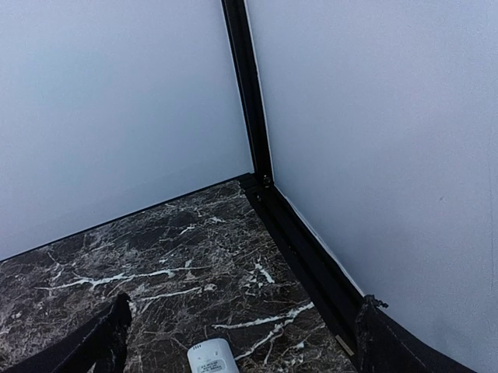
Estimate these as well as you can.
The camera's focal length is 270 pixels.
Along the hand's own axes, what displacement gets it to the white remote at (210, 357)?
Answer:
left by 3.1 cm, down by 16.1 cm, forward by 6.9 cm
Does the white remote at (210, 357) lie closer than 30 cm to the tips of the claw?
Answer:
yes
